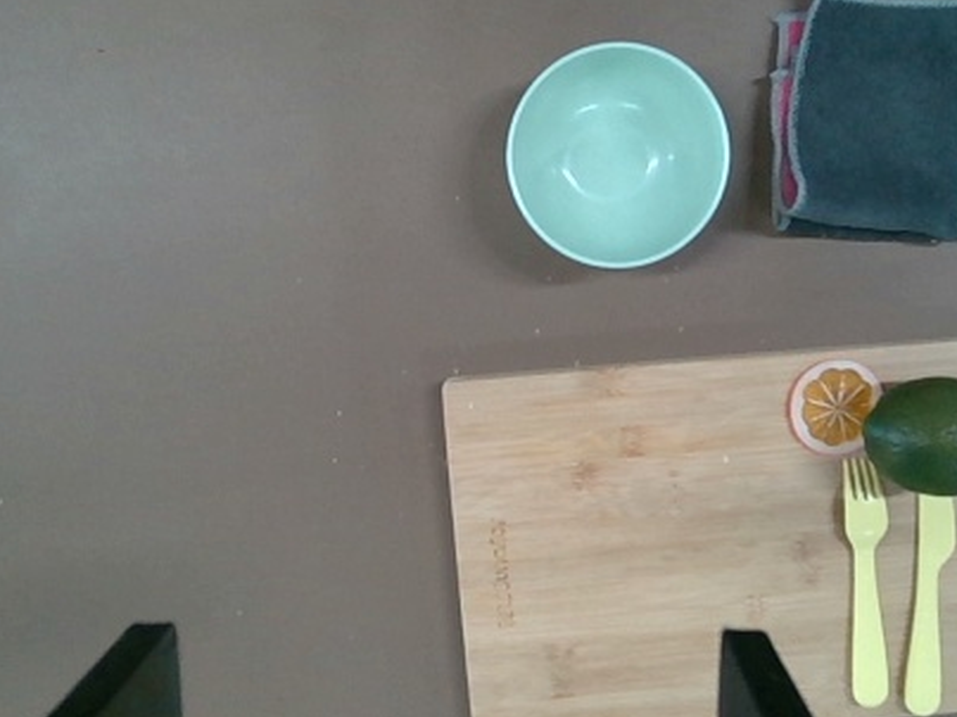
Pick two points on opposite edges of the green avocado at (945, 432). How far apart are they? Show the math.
Actual size ≈ 6.4 cm
Edges: (945, 378), (945, 495)
Size in pixels = 495 - 378 = 117 px
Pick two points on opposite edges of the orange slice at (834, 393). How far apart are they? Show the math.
Actual size ≈ 5.5 cm
Edges: (814, 449), (846, 362)
Size in pixels = sqrt((846 - 814)^2 + (449 - 362)^2) = 93 px
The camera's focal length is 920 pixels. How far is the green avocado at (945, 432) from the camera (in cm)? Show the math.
Distance = focal length * actual size / size in pixels = 920 * 6.4 / 117 = 50.3 cm
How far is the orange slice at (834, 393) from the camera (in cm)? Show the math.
Distance = focal length * actual size / size in pixels = 920 * 5.5 / 93 = 54.4 cm
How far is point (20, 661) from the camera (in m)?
0.571
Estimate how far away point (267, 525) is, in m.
0.565
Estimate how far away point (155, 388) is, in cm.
55.5
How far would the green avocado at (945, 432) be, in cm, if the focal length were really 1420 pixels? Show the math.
Distance = focal length * actual size / size in pixels = 1420 * 6.4 / 117 = 77.7 cm
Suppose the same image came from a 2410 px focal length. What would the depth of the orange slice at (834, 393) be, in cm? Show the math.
Distance = focal length * actual size / size in pixels = 2410 * 5.5 / 93 = 142.5 cm
